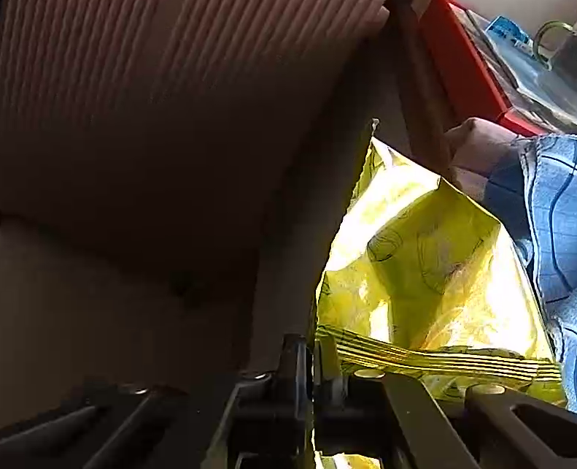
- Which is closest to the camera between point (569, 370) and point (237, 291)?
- The nearer one is point (569, 370).
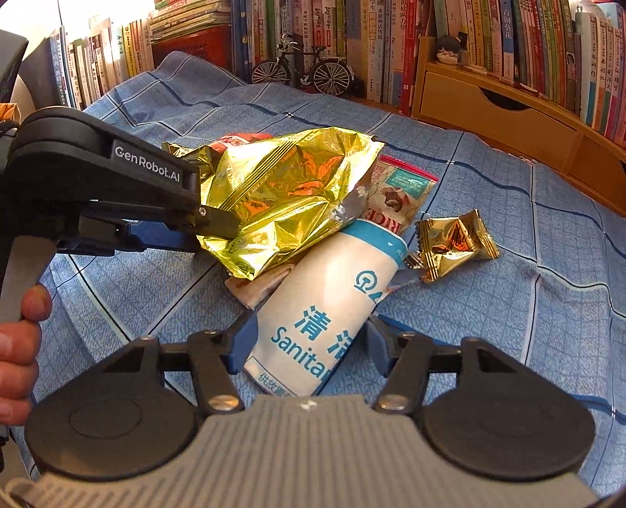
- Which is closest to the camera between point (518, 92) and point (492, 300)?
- The nearer one is point (492, 300).
